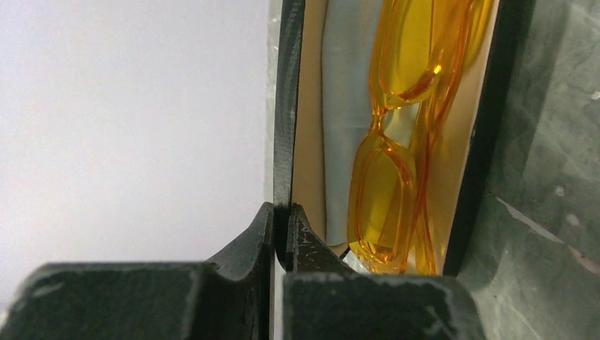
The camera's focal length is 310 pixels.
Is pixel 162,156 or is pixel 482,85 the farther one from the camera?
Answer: pixel 162,156
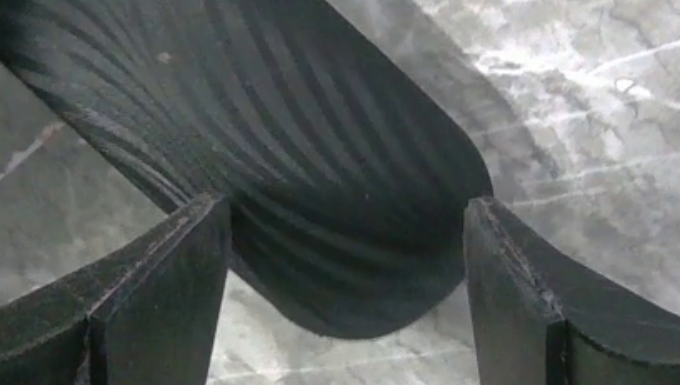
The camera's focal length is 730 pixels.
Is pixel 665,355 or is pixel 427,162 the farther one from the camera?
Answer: pixel 427,162
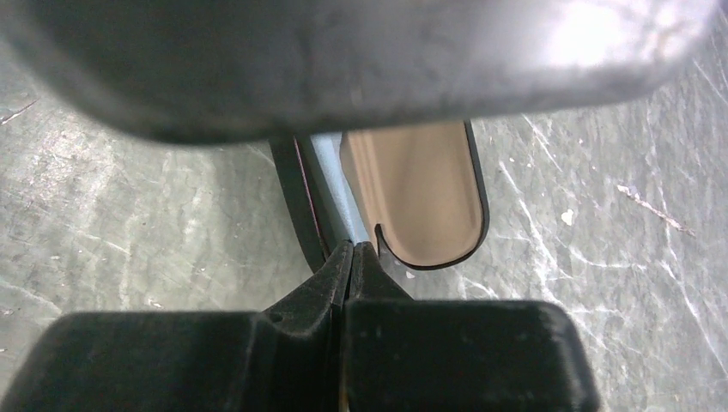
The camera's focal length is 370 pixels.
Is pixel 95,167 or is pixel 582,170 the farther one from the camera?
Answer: pixel 582,170
